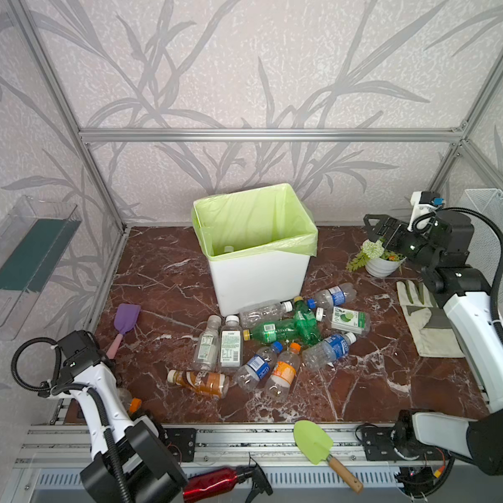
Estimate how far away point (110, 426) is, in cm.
44.2
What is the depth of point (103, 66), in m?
0.837
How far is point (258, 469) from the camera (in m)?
0.697
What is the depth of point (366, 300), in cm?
102.4
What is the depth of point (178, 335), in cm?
94.2
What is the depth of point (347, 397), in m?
0.827
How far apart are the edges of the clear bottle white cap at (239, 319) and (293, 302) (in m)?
0.174
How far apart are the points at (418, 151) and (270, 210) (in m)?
0.555
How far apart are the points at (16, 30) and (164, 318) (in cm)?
82.9
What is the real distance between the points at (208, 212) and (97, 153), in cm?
46.7
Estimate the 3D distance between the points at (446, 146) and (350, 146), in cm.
31.8
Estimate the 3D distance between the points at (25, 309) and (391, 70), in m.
1.070
